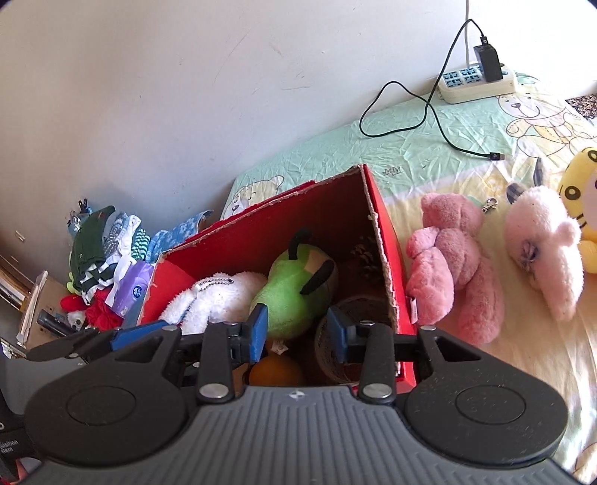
1. quick q: pixel (408, 52) farther from cam than pixel (69, 174)?
No
2. Need depth of pixel (238, 9) from the camera. I need it in inches. Leave out the unit.
15.3
3. What is the true 3D distance from pixel (408, 52) to pixel (161, 119)? I need it in inches. Leave out the unit.
23.1
4. is the camera less than 40 inches away from pixel (161, 119)
Yes
5. Estimate how far pixel (143, 316) lies from pixel (518, 318) in the physical scene. I need it in inches. Leave out the unit.
16.1
